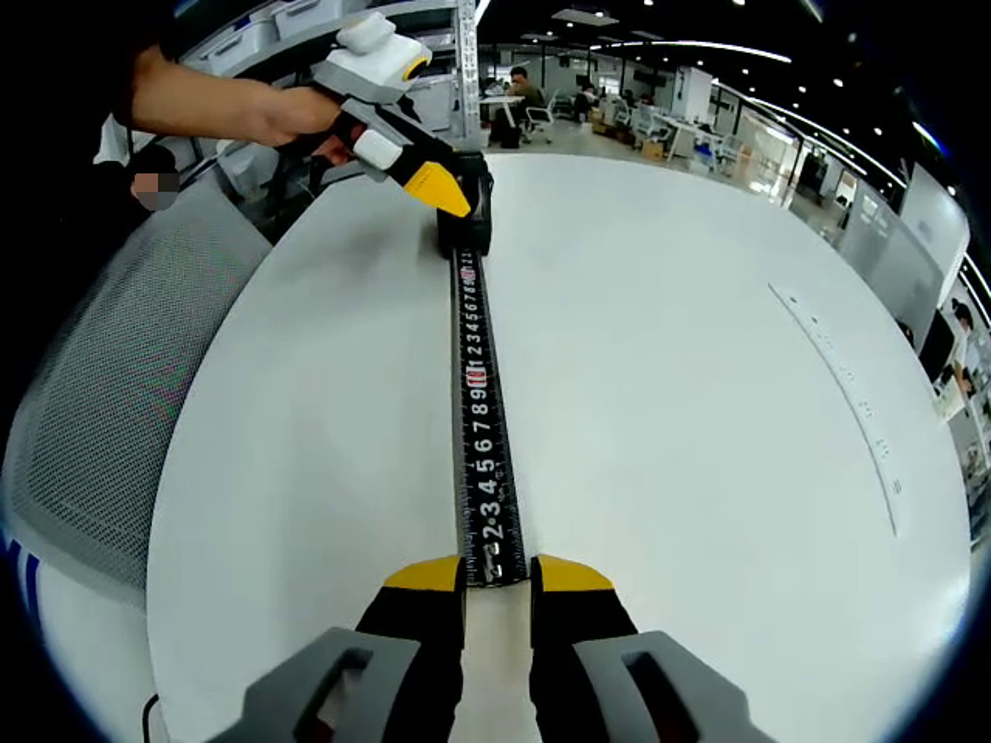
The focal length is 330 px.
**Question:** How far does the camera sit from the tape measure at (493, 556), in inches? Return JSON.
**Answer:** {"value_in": 4.5}

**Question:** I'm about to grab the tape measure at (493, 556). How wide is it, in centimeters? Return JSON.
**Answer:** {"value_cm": 2.4}

